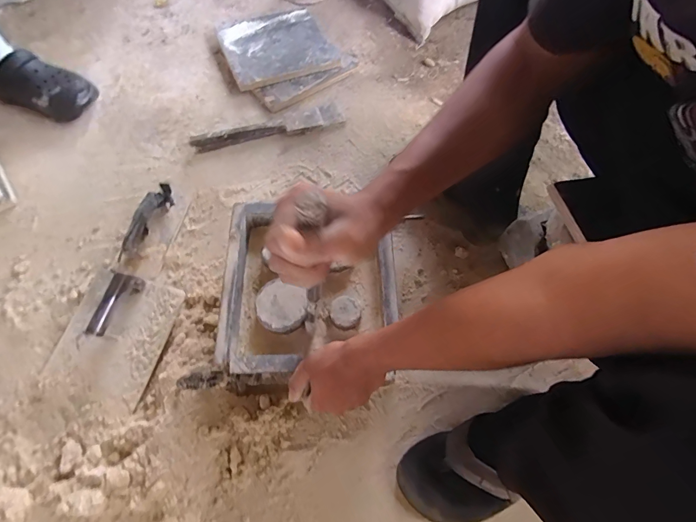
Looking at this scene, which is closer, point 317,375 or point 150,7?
point 317,375

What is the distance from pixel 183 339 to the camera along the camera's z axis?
0.563 meters

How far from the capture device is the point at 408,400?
56.8cm

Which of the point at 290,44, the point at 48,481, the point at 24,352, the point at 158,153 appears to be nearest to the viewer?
the point at 48,481

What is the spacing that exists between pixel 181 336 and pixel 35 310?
263mm

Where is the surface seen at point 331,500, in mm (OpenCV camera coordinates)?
(-22, 326, 520)

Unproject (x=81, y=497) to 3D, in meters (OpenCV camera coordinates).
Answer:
(-0.323, 0.285, 0.459)

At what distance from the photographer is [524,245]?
22.61 inches

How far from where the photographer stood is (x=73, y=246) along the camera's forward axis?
651 millimetres

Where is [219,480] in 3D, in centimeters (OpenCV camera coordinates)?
(-17.4, 29.7, 51.4)

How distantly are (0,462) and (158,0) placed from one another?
108.1 cm

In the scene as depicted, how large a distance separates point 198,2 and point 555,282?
1.159 m

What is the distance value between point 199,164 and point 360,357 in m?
0.552

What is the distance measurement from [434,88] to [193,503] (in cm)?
88.7

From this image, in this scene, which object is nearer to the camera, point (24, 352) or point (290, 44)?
point (24, 352)

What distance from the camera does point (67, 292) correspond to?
0.616m

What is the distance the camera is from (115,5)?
90.3cm

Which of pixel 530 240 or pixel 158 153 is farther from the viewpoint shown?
pixel 158 153

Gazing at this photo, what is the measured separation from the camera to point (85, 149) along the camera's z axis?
0.724 metres

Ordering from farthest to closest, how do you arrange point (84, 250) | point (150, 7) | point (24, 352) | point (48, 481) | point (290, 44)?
point (150, 7), point (290, 44), point (84, 250), point (24, 352), point (48, 481)

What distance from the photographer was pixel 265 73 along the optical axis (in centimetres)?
80.7

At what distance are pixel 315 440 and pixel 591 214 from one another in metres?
0.511

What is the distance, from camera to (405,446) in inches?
21.34
